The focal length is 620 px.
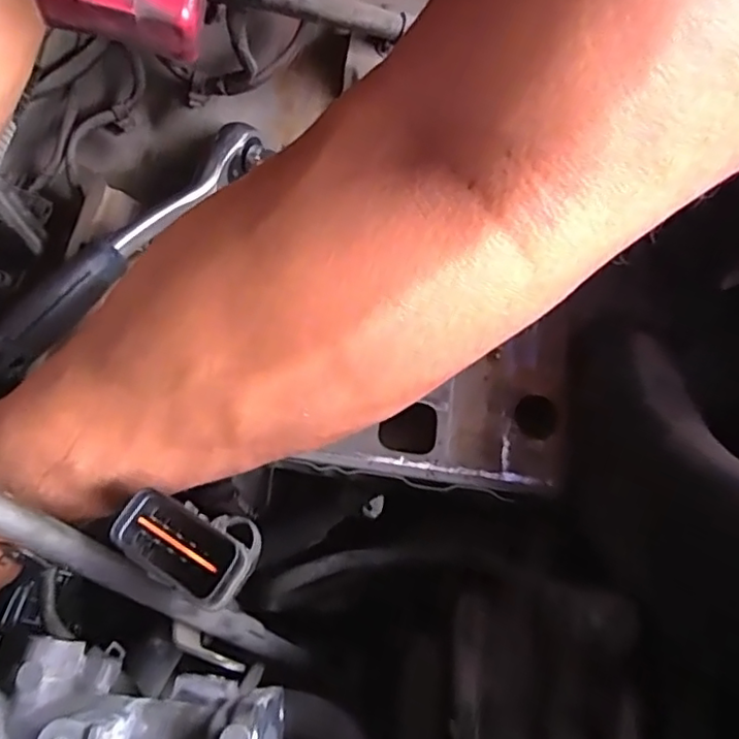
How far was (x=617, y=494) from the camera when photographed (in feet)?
0.977

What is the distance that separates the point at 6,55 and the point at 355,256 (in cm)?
18.6

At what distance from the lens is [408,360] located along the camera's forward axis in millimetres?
174

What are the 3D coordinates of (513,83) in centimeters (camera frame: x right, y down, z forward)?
(3.2, -6.4, 13.8)

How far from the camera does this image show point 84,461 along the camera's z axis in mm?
213

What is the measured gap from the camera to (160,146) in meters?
0.381

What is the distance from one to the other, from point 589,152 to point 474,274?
0.038 metres

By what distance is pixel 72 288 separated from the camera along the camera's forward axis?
0.300 meters

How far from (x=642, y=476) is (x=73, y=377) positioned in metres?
0.242

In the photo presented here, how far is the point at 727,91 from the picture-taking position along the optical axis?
0.421ft

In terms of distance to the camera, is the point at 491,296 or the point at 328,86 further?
the point at 328,86

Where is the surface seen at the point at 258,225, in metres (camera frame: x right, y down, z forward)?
(-0.033, -0.042, 0.180)

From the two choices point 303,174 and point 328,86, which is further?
point 328,86

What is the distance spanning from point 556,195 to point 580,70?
2.7 centimetres

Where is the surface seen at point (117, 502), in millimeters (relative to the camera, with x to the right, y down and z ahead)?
(-92, 48, 224)

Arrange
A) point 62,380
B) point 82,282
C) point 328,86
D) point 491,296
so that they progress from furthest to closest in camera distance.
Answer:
1. point 328,86
2. point 82,282
3. point 62,380
4. point 491,296

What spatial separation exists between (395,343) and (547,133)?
0.064 meters

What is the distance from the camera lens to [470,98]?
14.9 centimetres

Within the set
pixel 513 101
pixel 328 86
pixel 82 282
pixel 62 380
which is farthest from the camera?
pixel 328 86

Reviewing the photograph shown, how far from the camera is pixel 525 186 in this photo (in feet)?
0.482

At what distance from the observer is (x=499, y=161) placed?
148mm

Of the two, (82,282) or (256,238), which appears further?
(82,282)

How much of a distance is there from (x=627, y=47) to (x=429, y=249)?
0.060 m
